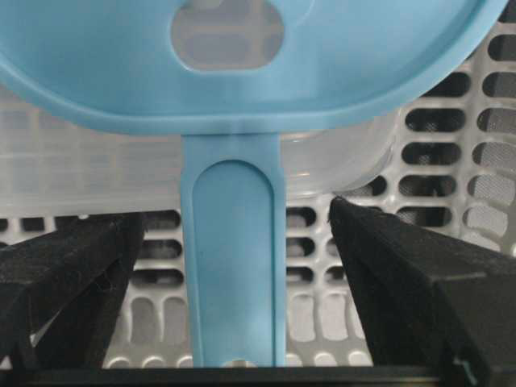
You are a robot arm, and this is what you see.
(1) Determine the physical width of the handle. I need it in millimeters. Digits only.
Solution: 26
